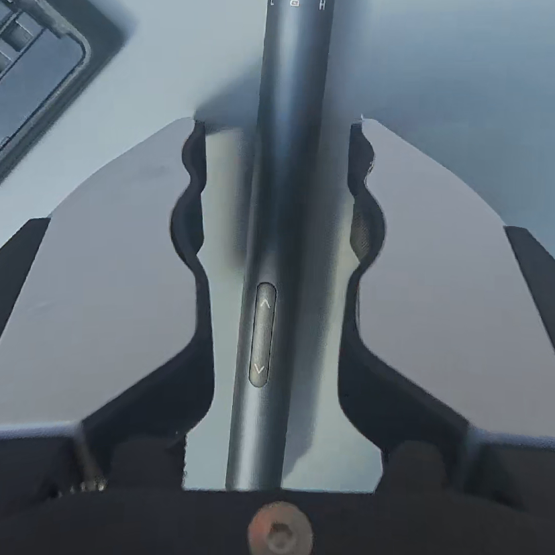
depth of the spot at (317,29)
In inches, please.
4.7 inches
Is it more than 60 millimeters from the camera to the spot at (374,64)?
Yes
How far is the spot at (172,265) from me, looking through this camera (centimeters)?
8.5 centimeters
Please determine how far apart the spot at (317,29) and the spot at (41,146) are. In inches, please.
3.1 inches
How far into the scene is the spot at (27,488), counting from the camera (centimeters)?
6.3 centimeters
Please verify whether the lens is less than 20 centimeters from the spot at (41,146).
Yes
